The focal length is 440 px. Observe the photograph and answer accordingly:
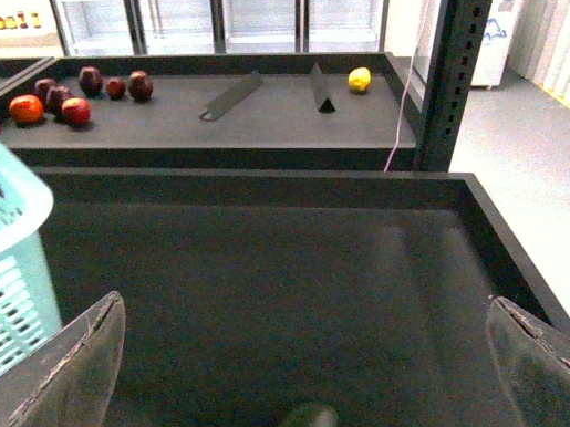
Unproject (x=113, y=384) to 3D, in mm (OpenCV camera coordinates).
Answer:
(-37, 37, 92)

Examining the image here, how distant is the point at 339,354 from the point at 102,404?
0.525 metres

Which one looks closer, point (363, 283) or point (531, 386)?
point (531, 386)

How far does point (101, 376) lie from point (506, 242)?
696 mm

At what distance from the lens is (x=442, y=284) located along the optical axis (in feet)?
2.274

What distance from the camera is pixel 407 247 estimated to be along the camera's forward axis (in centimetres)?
77.0

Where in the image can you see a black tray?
(280,262)

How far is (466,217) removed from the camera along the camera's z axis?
800mm

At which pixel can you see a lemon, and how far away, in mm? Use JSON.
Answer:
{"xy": [359, 79], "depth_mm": 1376}

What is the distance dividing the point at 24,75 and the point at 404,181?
48.05 inches

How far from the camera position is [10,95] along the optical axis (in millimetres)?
1240

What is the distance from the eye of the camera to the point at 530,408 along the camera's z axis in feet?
0.288

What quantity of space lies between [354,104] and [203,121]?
0.443 metres

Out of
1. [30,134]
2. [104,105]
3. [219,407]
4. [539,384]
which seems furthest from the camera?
[104,105]

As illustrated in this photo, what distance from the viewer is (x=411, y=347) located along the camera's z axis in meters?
0.590

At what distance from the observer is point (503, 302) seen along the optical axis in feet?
0.320

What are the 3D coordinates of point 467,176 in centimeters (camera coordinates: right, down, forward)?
(34.3, -7.0, 83.9)

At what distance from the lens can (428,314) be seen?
0.641m

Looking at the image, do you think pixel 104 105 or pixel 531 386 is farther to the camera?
pixel 104 105
